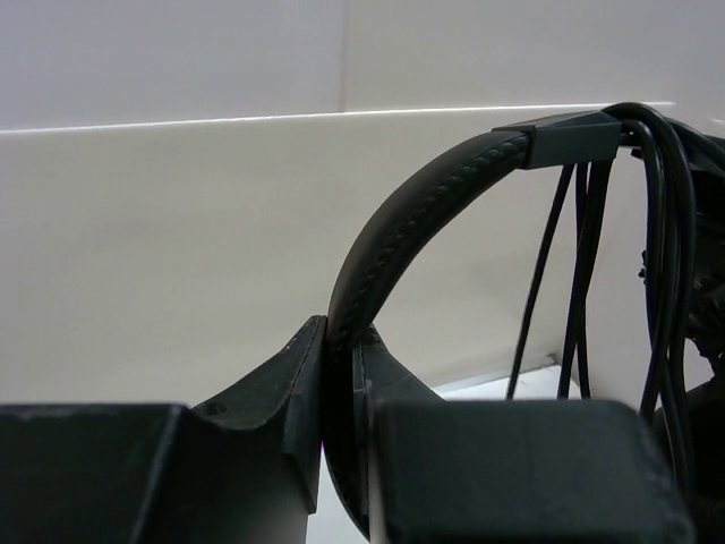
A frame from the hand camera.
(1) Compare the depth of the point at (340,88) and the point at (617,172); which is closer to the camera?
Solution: the point at (340,88)
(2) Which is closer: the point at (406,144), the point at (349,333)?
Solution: the point at (349,333)
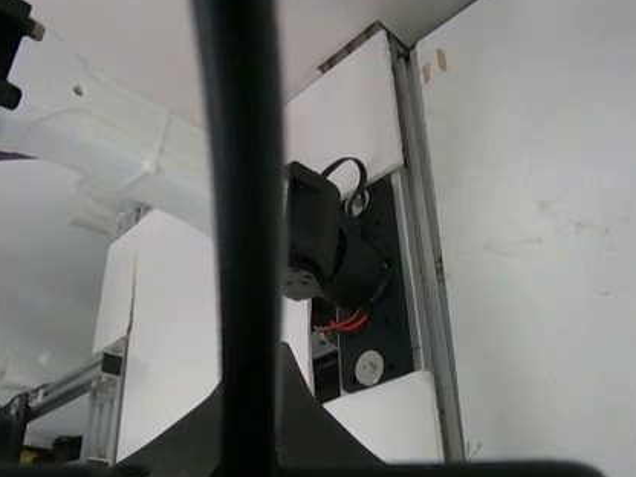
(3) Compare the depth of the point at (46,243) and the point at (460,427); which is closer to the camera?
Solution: the point at (460,427)
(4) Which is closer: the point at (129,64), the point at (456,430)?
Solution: the point at (456,430)
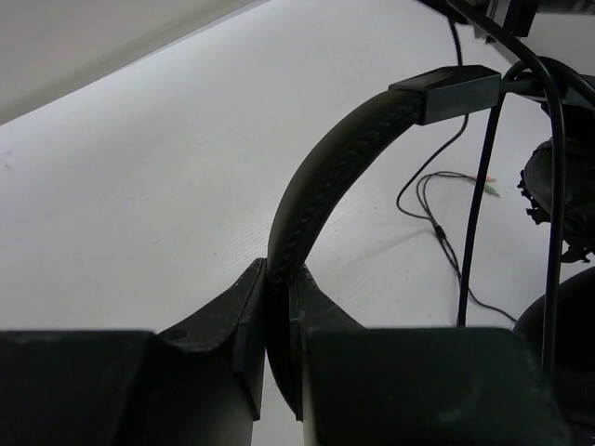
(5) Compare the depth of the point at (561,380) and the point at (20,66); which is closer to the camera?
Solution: the point at (561,380)
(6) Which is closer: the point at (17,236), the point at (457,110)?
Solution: the point at (457,110)
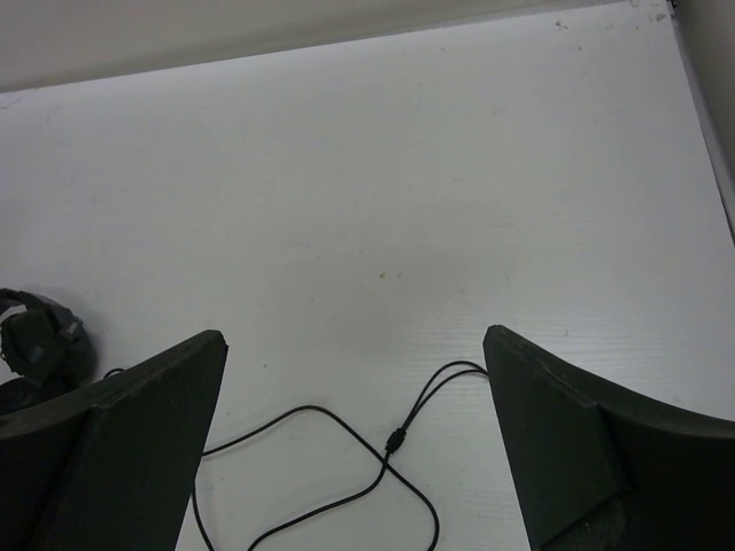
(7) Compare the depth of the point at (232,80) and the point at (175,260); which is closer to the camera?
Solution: the point at (175,260)
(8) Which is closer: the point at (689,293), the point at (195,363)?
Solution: the point at (195,363)
